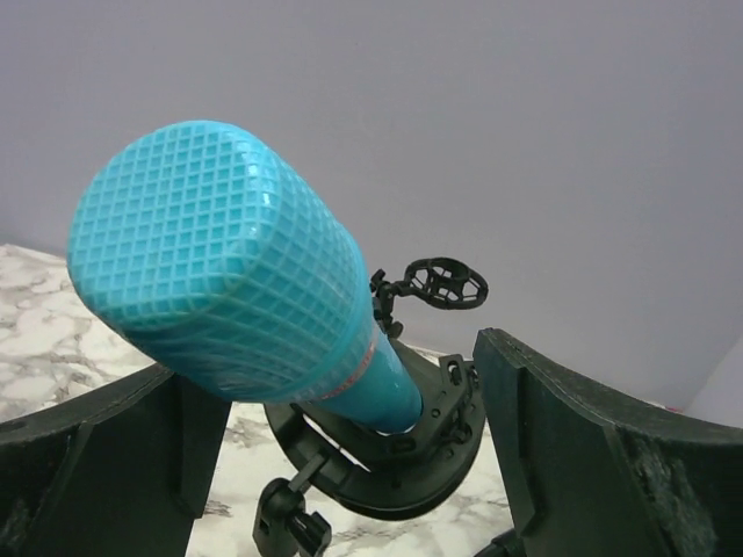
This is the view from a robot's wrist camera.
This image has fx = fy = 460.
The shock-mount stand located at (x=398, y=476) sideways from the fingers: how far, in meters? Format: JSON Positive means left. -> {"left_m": -0.016}
